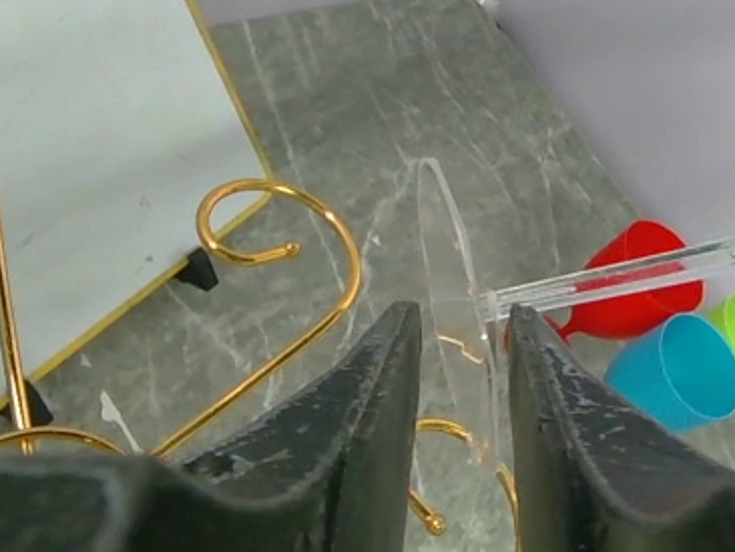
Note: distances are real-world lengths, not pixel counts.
Judging from the image, how far is point x=1, y=133 from point x=659, y=217? Reply in plain English. 70.2 cm
Could you tell me how far apart point x=557, y=223 and point x=131, y=390 really are? Reply in plain English. My estimate is 45.6 cm.
Depth of point x=252, y=237 from the viewer? Reply in plain English. Somewhere near 64.6 cm.
Please compare point x=557, y=223 and point x=131, y=390 and say which is nearer to the camera. Reply in plain English. Point x=131, y=390.
Based on this photo, what's the distance between point x=252, y=237 and point x=667, y=412? Reply in plain English. approx 57.1 cm
Identify whichever of point x=659, y=217 and point x=1, y=133 lies farther from the camera. Reply in plain English. The more distant is point x=659, y=217.
